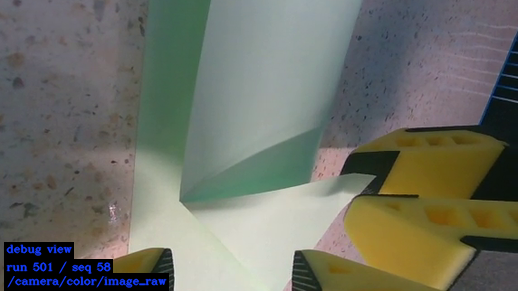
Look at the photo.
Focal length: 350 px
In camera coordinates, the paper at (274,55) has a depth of 0.122 m.
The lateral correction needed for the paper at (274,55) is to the right.
